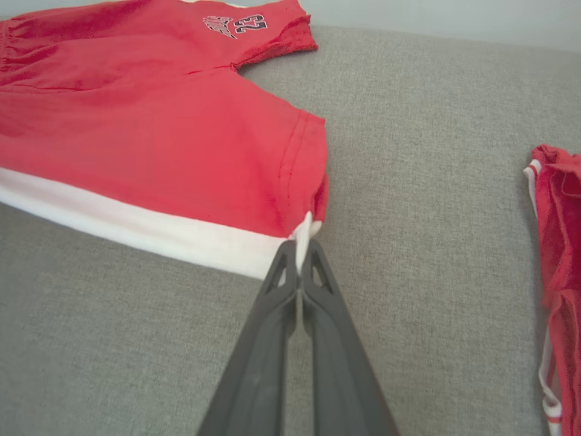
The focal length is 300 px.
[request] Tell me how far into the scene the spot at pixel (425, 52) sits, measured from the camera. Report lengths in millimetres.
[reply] 273
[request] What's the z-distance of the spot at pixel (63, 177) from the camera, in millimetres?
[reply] 212
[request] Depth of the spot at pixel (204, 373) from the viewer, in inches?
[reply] 6.4
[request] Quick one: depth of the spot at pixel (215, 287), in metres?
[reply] 0.181
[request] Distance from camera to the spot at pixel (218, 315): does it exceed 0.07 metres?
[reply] yep
